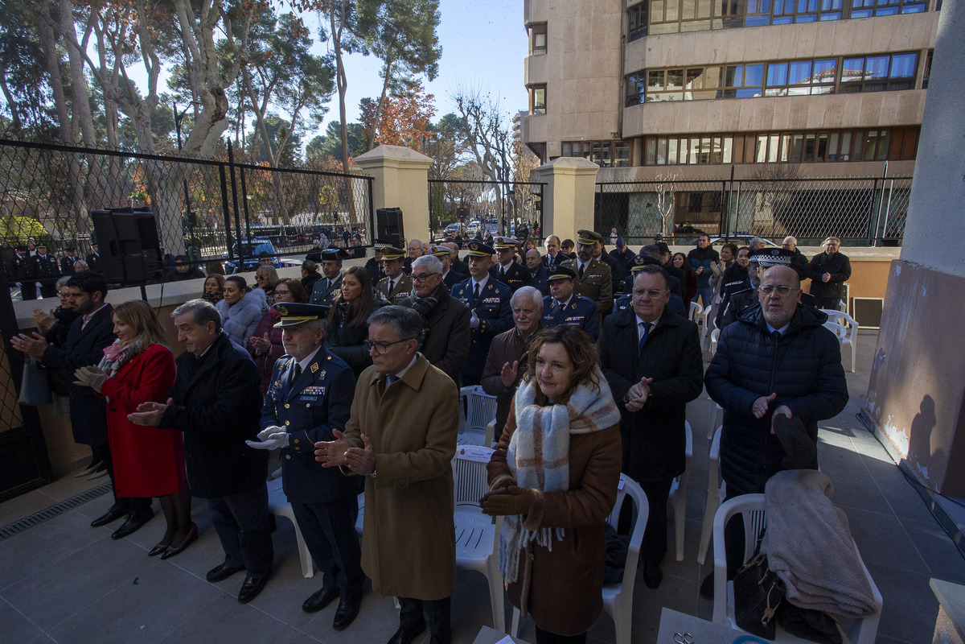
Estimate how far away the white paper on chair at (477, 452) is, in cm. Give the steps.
Endpoints: (457, 446), (495, 451)
True span ≈ 23.4 cm
Span in pixels = √((495 - 457)² + (451 - 446)²) = 38 px
Focal length ≈ 490 px
Depth = focal length × true span / span in pixels = 490 × 23.4 / 38 = 301.7 cm
